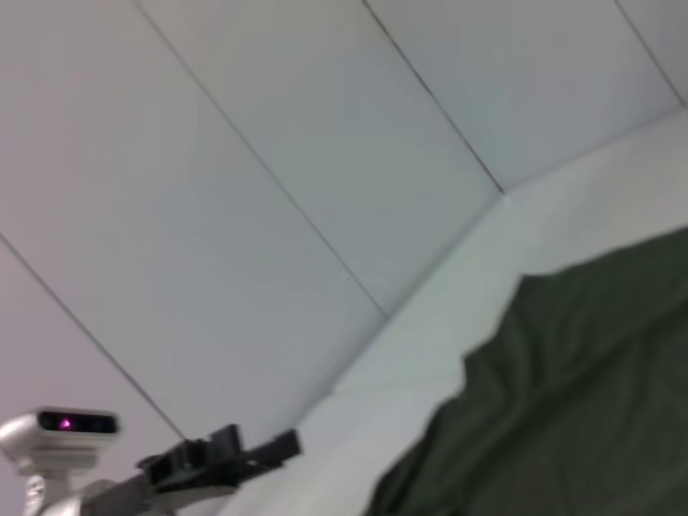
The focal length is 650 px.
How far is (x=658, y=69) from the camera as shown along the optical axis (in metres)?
1.027

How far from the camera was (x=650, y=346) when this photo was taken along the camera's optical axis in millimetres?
543

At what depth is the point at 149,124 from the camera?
101.8cm

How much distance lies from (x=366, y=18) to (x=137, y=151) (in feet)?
1.704

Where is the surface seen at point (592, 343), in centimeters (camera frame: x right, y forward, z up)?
(22.5, 60.7, -7.6)

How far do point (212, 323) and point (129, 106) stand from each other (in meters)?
0.355

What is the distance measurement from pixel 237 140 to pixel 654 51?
67.1 cm

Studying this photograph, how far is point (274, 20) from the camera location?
3.769ft

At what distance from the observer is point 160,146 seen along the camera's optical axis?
102.2cm

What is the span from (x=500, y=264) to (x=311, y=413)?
37.8cm

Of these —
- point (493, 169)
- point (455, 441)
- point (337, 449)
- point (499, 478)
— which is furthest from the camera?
point (493, 169)

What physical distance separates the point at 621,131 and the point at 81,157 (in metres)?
0.876

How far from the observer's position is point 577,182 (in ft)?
3.539

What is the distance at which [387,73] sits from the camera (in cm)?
125.0

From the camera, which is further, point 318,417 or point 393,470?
point 318,417

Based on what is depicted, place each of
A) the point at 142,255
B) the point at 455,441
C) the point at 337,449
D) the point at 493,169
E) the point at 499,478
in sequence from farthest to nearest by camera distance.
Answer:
the point at 493,169 → the point at 142,255 → the point at 337,449 → the point at 455,441 → the point at 499,478

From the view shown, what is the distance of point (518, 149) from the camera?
1265 millimetres

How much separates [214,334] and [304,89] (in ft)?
1.523

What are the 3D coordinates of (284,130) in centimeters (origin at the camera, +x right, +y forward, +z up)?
(-11.4, 113.2, 22.8)

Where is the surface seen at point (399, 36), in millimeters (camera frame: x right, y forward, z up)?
(93, 1228, 423)

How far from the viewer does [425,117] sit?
1283mm

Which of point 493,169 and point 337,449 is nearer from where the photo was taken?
point 337,449
